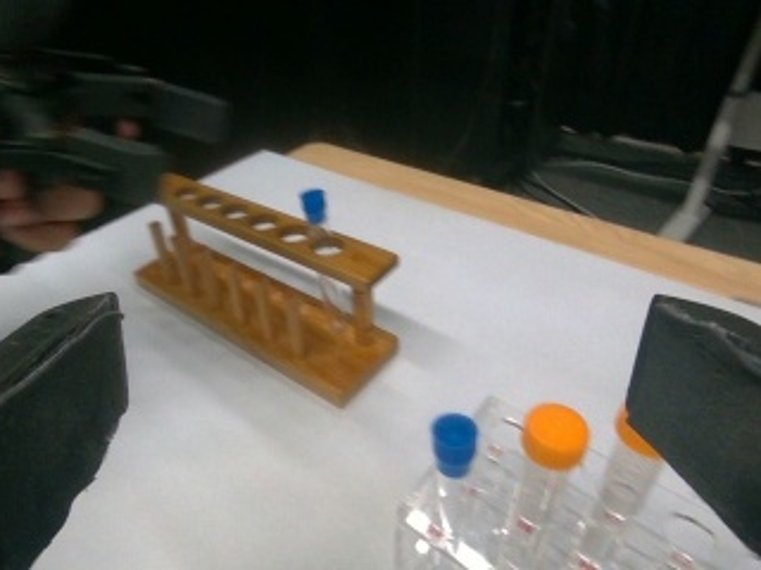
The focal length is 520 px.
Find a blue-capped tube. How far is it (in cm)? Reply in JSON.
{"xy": [455, 447], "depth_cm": 17.7}
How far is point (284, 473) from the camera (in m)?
0.305
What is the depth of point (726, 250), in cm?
144.8
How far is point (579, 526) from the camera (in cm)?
19.9
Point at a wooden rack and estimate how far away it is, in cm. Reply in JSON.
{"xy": [265, 290], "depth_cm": 34.9}
